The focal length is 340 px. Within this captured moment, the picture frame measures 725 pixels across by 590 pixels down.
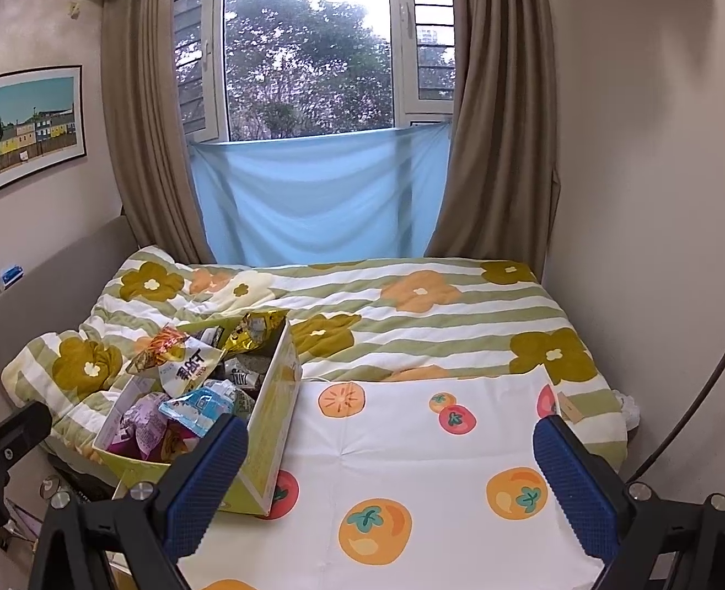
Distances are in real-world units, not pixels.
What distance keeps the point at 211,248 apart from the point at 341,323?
115.0 cm

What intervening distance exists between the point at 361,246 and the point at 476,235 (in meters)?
0.63

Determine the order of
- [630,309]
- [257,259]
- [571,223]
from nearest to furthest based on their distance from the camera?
1. [630,309]
2. [571,223]
3. [257,259]

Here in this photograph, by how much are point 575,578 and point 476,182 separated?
62.53 inches

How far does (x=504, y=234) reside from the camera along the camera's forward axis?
5.401 feet

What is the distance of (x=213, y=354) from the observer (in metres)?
0.47

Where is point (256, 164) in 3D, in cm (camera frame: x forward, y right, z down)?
(167.6, -57.8, -70.7)

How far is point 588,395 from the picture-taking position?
69.9 centimetres

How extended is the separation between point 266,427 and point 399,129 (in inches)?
63.61

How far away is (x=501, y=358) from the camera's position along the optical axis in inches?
35.67

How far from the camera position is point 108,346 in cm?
96.6

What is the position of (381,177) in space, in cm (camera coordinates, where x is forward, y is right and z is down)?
(171.6, 9.2, -62.3)

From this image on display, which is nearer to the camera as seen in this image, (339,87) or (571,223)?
(571,223)

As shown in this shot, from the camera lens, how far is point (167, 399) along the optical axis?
395mm

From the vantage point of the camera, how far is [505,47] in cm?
122.3

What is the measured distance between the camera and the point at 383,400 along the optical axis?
568 mm

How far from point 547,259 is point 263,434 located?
1.62m

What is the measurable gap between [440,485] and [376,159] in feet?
5.25

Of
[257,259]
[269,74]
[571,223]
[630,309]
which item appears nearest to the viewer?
[630,309]

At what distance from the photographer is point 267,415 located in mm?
417

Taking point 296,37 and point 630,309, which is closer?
point 630,309

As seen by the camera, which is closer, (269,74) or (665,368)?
(665,368)

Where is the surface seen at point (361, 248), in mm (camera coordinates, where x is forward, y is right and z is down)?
(1879, -8, -262)
